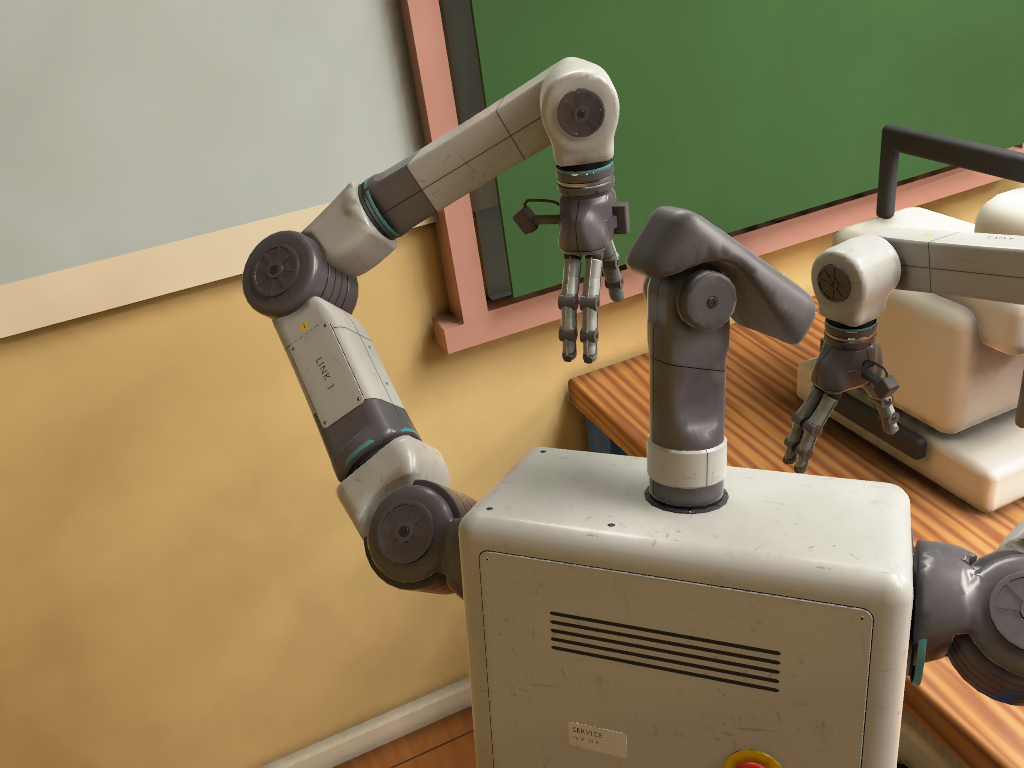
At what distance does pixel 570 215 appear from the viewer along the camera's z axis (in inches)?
35.68

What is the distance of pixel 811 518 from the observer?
2.275 feet

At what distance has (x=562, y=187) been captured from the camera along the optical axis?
909 mm

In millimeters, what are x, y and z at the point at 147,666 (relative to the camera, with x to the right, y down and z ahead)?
(-718, 557, 1754)

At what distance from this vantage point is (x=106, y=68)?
4.217 feet

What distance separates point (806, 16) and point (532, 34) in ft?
1.816

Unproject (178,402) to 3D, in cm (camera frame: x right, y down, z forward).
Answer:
(-58.5, 3.2, 156.2)

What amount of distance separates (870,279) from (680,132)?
2.346 feet

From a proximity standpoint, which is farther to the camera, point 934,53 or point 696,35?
point 934,53

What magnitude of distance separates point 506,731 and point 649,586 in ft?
0.683

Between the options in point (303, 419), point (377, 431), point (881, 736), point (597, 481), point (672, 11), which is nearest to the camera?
point (881, 736)

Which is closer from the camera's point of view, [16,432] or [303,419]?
[16,432]

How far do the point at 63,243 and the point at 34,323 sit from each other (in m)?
0.137

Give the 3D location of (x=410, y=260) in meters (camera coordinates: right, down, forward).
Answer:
(-0.186, -0.226, 1.630)

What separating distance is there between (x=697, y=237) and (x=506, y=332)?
3.477 ft

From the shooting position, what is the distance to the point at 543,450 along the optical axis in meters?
0.853

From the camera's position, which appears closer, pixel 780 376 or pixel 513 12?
pixel 513 12

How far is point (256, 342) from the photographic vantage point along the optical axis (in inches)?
62.00

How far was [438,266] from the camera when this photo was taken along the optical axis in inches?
65.26

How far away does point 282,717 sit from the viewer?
6.380 ft

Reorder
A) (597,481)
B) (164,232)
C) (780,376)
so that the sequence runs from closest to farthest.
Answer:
1. (597,481)
2. (164,232)
3. (780,376)

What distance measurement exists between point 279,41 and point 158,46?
0.175m

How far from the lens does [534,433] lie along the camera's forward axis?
1.908 m
